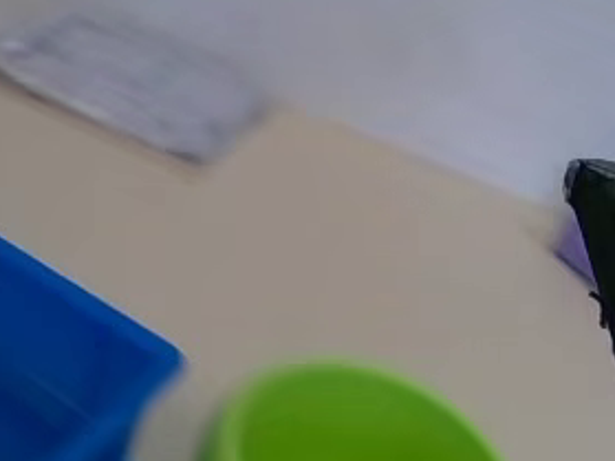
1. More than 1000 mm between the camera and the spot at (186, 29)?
no
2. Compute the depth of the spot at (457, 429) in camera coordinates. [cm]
29.4 cm
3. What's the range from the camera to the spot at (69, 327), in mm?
324 mm
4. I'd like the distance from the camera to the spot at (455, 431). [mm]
295 mm
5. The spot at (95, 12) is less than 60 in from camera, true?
yes
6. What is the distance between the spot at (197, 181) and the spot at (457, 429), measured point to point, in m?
0.338 m
